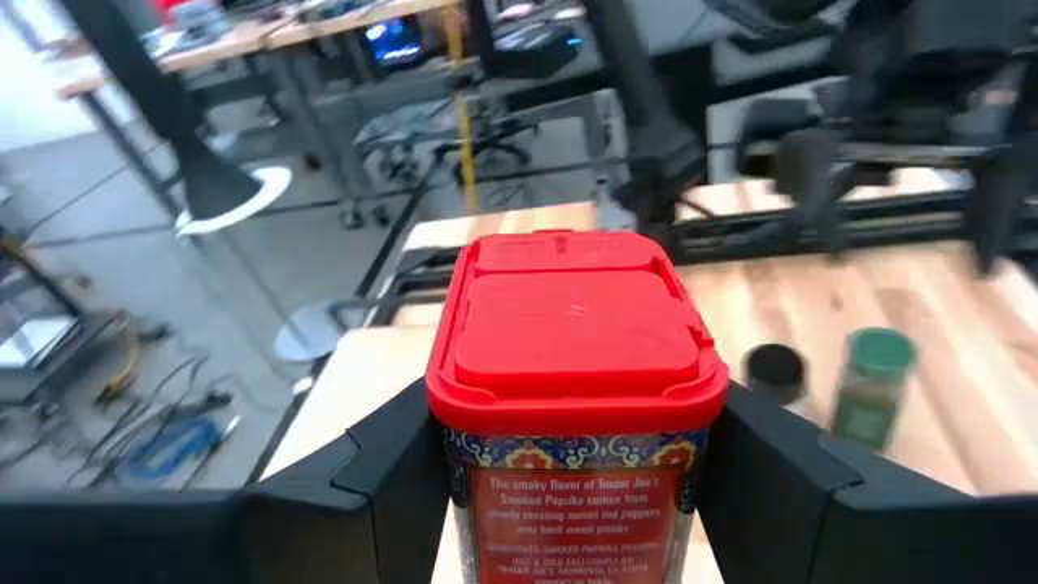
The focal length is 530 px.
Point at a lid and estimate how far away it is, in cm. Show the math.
Pixel: (574, 354)
Edge pixels: (437, 335), (707, 331)
Apparent size = √((707 - 437)² + (335 - 331)²) = 270 px
True size ≈ 4.3 cm
Depth = focal length · true size / apparent size = 530 · 4.3 / 270 = 8.4 cm
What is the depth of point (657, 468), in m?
0.080
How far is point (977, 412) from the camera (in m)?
0.437
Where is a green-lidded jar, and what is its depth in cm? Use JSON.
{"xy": [881, 351], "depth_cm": 38.2}
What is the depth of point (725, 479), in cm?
8.2
